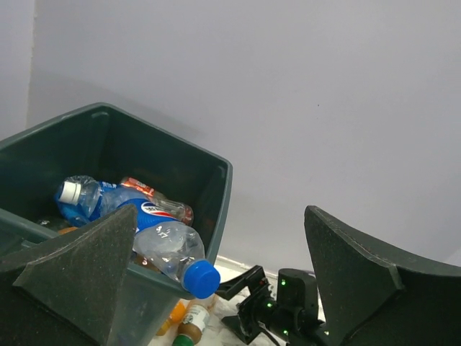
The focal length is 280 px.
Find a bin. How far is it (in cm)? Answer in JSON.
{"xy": [98, 140], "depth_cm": 52.0}
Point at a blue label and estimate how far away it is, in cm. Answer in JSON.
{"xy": [151, 215], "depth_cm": 33.1}
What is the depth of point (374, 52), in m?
0.559
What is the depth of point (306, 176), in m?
0.699
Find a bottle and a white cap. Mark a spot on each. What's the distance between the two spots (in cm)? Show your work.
Bottle: pixel (192, 326), depth ≈ 55.4 cm
White cap: pixel (69, 196), depth ≈ 40.1 cm
Gap in the image plane ≈ 30.8 cm
Depth gap = 55.4 − 40.1 = 15.3 cm
Distance = √(gap in the image plane² + depth gap²) = √(30.8² + 15.3²) = 34.4 cm
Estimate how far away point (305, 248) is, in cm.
79.0
